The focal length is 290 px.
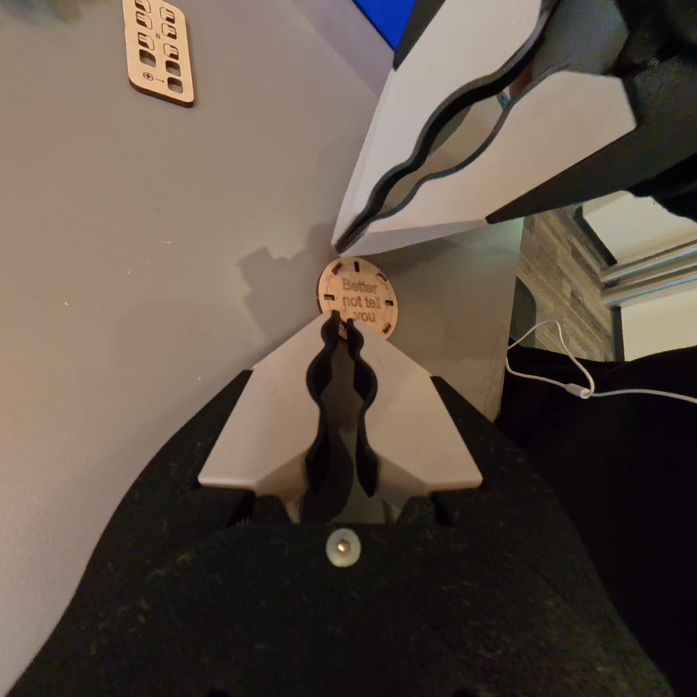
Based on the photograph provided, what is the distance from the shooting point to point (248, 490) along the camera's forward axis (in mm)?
63

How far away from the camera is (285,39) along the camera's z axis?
7.19 inches

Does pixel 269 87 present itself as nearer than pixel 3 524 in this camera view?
No

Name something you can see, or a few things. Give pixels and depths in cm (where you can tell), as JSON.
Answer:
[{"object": "white cable", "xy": [547, 362]}, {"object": "round wooden disc", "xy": [362, 294], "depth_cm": 16.8}, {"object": "grey table", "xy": [151, 264], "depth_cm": 11.7}]

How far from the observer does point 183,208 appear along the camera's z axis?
0.128 m

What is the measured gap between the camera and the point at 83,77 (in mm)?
118

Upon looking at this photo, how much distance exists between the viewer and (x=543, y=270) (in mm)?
2015

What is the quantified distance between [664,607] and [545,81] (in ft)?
0.665

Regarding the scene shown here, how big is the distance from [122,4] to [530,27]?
0.175 metres

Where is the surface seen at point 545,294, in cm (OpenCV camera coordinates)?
(130.9, -35.9, 194.7)

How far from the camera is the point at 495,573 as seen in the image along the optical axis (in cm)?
4.7

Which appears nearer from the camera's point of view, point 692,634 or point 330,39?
point 692,634

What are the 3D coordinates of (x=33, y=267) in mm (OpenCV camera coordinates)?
(-105, -27, 98)

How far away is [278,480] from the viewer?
0.215ft

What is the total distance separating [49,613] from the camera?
8.4 centimetres

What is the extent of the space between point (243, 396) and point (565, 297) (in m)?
2.615

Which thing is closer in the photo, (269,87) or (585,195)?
(585,195)

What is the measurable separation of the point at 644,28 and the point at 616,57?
0.018 metres
